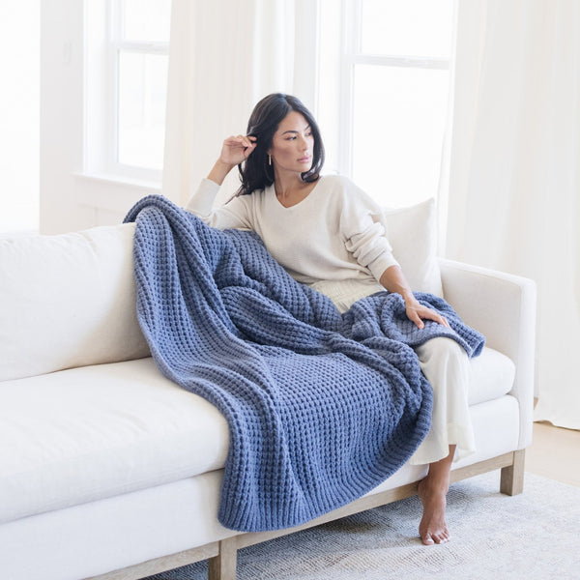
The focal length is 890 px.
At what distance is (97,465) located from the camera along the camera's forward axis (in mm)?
1727

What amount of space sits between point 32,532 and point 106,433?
0.23 meters

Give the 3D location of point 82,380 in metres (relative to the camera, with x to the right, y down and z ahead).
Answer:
(-0.49, 0.21, 2.12)

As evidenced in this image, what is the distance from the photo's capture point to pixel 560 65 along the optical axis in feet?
9.86

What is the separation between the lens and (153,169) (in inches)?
191

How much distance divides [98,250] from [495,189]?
1.53 meters

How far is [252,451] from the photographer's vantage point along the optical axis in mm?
1899

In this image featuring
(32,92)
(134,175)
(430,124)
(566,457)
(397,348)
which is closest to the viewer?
(397,348)

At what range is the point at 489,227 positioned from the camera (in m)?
3.21

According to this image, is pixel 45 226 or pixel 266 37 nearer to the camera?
pixel 266 37

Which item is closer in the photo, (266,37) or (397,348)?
(397,348)

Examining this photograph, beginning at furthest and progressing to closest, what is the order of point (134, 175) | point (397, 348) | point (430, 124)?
point (134, 175) → point (430, 124) → point (397, 348)

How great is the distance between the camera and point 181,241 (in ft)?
7.79

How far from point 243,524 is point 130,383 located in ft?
1.43

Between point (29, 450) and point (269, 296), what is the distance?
0.94 metres

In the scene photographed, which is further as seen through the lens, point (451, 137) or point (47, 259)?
point (451, 137)

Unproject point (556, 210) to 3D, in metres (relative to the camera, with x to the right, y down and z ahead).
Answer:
(0.92, -0.27, 3.08)

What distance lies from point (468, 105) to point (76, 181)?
2.62 meters

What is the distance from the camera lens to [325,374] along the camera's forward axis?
6.91ft

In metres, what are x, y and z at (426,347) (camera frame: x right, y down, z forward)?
(0.35, 0.15, 2.26)

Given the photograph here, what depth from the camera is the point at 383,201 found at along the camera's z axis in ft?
12.4

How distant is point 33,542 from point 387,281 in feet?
4.13

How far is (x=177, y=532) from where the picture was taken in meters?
1.85
